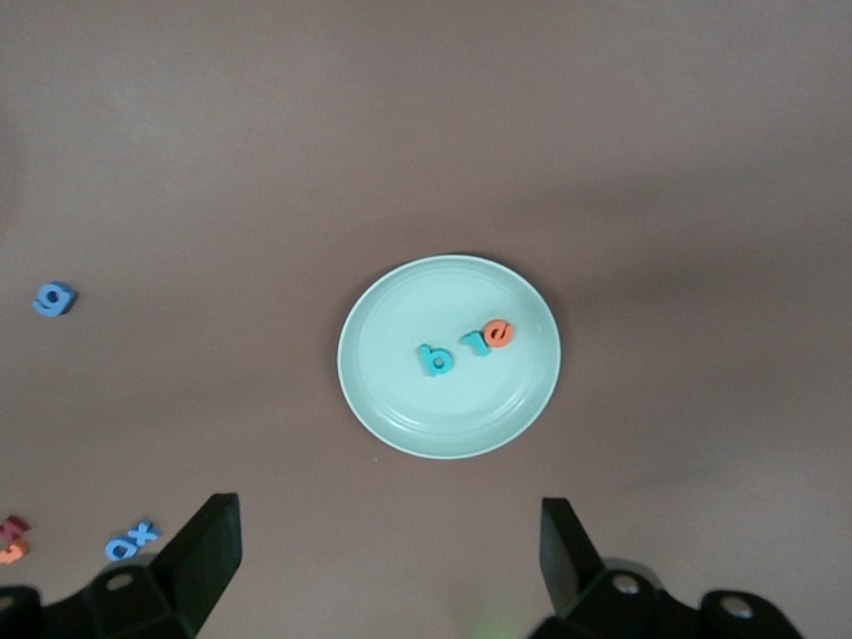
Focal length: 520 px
In the direction the gripper is pointing, how far off is the blue plate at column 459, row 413 (centimetres)? 32.9 cm
how far is the blue plate off the gripper centerline, left or right (centimetres)? Right 4.4 cm
